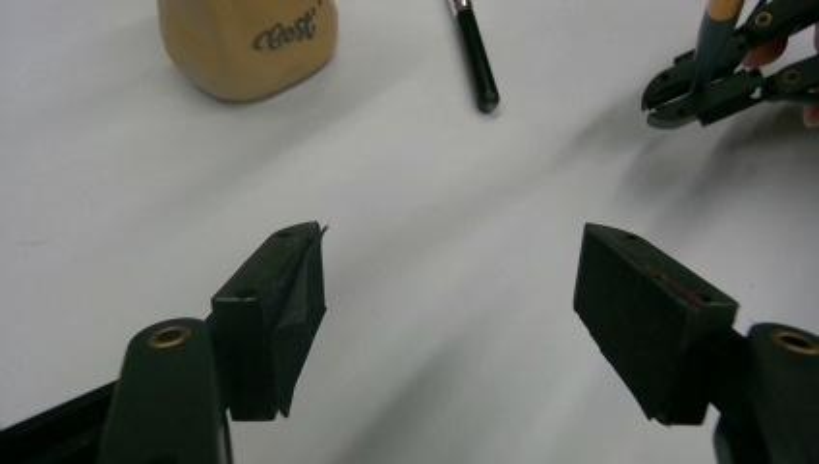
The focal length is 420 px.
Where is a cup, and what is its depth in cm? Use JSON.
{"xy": [250, 43], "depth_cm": 18.0}
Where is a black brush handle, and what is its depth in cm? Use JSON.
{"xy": [476, 58], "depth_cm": 22.6}
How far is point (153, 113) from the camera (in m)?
0.200
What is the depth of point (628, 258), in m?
0.082
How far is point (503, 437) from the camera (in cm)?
14.0
